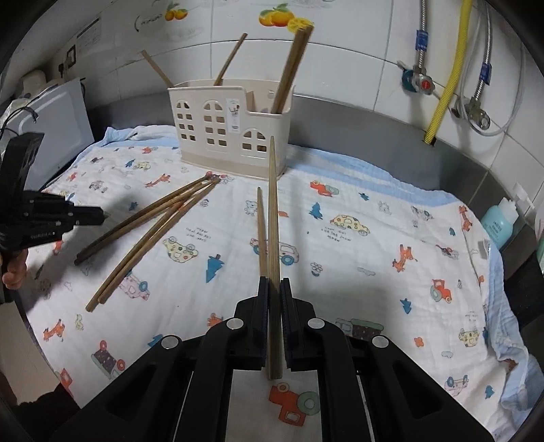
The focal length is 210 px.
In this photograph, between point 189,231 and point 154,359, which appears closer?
point 154,359

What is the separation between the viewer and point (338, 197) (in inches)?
11.73

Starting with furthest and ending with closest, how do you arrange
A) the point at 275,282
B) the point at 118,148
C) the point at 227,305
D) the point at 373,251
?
the point at 118,148 → the point at 373,251 → the point at 227,305 → the point at 275,282

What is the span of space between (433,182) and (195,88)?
0.471 meters

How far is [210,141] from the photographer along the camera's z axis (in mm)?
293

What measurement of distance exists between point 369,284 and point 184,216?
0.237 meters

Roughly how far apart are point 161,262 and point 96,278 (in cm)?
9.6

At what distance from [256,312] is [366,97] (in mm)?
394

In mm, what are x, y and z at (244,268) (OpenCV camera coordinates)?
(-28, 38, 211)

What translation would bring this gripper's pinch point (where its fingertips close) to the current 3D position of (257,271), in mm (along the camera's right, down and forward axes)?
(-15, 4, 81)

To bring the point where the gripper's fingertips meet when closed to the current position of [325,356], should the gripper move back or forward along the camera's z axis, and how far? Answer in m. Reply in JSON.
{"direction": "back", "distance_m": 0.069}

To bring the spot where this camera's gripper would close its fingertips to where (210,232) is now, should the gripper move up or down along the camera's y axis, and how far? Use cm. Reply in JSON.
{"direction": "up", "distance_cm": 3.5}

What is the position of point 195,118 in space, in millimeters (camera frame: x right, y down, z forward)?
(-115, -171, 270)

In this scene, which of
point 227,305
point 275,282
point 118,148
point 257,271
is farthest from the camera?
point 118,148

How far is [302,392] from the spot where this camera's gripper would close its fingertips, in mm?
98

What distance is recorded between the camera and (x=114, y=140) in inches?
17.22

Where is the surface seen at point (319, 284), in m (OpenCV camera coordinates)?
(0.049, 0.054, 0.203)

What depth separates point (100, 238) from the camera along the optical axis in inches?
8.56

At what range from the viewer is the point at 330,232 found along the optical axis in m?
0.250

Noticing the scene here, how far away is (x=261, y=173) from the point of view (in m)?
0.308

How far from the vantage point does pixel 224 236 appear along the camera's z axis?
23.7 cm

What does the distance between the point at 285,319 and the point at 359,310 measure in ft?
0.439

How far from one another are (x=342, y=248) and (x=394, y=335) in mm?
117

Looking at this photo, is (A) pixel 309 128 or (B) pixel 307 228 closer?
(B) pixel 307 228

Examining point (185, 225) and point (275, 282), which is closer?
point (275, 282)

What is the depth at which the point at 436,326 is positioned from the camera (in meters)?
0.164

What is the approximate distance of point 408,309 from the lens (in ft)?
0.593
